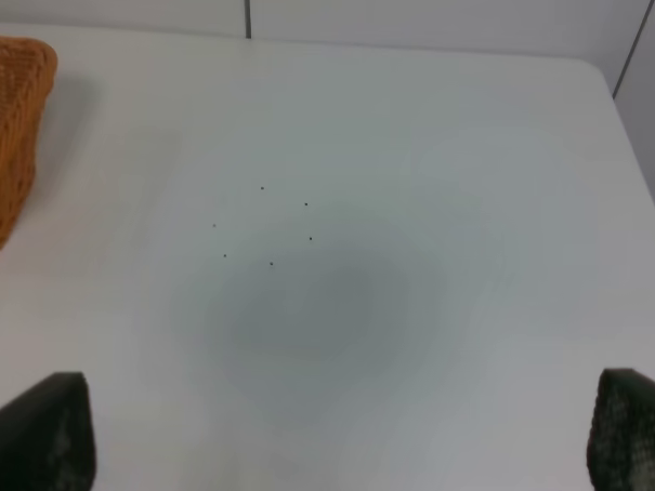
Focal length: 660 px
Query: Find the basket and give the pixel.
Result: (1, 140)
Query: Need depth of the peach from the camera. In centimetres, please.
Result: no peach visible
